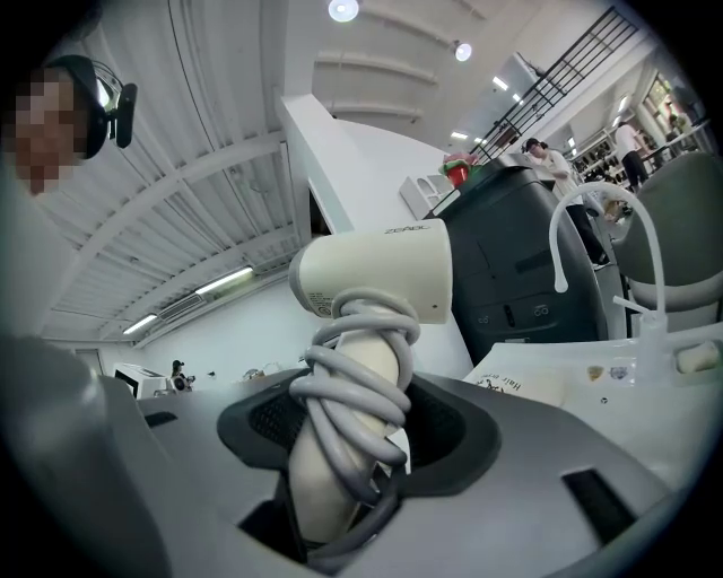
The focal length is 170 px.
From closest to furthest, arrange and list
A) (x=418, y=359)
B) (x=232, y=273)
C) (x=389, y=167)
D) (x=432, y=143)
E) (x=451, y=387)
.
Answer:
1. (x=451, y=387)
2. (x=418, y=359)
3. (x=389, y=167)
4. (x=232, y=273)
5. (x=432, y=143)

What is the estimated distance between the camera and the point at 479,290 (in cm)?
58.3

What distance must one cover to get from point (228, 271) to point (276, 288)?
123.5 cm

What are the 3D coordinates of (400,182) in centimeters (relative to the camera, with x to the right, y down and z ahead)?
(55.9, -140.2, 205.2)

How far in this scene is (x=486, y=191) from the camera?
1.406 feet

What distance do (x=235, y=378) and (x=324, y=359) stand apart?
478.5 cm

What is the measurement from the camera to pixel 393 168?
2079 millimetres

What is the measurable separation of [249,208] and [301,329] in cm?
282.9

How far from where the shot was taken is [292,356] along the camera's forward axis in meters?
3.70

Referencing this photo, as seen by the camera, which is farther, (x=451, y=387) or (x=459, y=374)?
(x=459, y=374)

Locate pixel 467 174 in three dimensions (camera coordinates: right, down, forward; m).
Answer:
(0.362, -0.375, 0.453)

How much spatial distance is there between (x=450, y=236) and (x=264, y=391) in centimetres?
73.5

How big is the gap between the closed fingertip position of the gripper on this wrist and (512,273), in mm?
620

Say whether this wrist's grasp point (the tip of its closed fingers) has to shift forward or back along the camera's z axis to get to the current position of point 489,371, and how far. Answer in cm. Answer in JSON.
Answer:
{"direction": "forward", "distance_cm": 25.1}

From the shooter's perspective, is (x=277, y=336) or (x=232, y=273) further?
(x=277, y=336)

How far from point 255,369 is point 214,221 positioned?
10.809 ft

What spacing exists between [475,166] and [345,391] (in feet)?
2.34

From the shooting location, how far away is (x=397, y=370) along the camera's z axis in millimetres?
82

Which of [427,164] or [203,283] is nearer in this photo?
[427,164]

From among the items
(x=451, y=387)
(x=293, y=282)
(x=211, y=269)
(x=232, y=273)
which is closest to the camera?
(x=451, y=387)

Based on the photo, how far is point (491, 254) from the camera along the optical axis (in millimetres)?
491

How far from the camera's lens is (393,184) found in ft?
6.66

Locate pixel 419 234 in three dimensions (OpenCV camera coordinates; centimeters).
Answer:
(3.6, -3.1, 9.4)

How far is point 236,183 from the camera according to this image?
1575 mm

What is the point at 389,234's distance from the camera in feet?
0.33

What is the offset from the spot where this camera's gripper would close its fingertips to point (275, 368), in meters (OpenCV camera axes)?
(-1.935, 1.858, 3.396)

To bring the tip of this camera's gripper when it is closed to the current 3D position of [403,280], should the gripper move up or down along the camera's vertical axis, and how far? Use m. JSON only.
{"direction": "up", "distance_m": 0.056}
